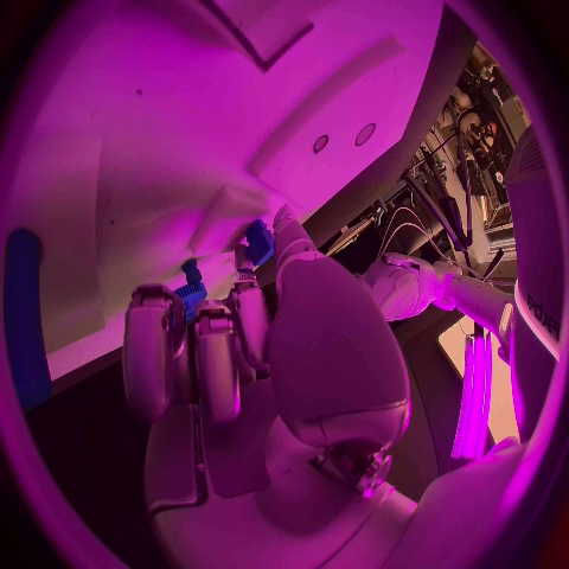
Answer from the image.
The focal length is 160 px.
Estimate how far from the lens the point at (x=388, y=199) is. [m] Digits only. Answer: 1.011
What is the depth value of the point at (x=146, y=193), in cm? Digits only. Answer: 5.4
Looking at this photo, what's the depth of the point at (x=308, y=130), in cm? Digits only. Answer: 7.5
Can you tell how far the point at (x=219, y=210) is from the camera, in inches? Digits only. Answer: 3.7
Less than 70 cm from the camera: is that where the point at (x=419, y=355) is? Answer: no
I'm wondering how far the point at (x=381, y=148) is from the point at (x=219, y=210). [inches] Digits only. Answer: 7.6
